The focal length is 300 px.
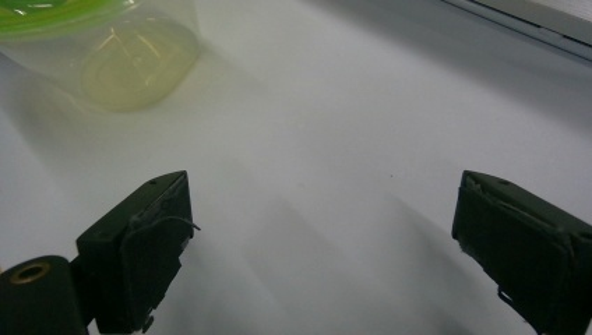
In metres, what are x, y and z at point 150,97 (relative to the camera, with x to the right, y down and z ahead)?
(-0.078, -0.038, 0.163)

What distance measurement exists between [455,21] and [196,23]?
0.15 metres

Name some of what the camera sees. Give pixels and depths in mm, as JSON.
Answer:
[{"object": "container", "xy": [133, 63], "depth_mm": 177}]

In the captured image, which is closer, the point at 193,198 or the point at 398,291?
the point at 398,291

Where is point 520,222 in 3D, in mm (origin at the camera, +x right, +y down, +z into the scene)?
(50, 12, 67)

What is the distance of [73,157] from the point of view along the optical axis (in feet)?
0.49

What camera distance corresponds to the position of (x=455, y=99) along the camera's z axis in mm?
142

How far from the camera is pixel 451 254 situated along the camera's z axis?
0.362ft

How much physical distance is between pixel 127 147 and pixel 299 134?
0.09m

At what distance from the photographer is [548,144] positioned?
0.416ft

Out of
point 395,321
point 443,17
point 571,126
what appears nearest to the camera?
point 395,321

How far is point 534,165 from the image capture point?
0.12 metres

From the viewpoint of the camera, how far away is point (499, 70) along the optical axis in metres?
0.15

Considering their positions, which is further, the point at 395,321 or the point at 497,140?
the point at 497,140

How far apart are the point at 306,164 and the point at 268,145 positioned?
20mm

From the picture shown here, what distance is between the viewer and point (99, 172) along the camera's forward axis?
0.471 ft

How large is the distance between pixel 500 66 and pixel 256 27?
133 mm

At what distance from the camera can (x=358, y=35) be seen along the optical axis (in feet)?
0.55
